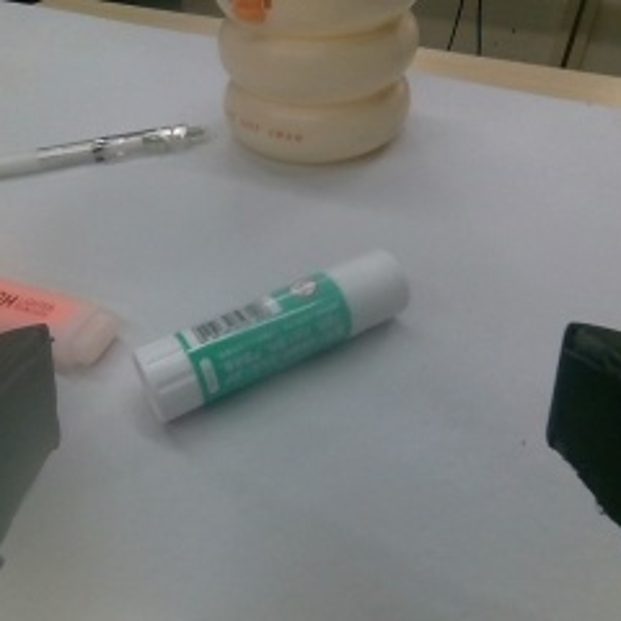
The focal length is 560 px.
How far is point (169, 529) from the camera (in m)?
0.158
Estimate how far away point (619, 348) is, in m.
0.081
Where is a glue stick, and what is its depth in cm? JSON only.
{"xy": [203, 363], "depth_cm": 17.3}
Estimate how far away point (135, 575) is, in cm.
14.9
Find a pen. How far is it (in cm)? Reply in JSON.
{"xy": [151, 141], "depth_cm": 31.4}
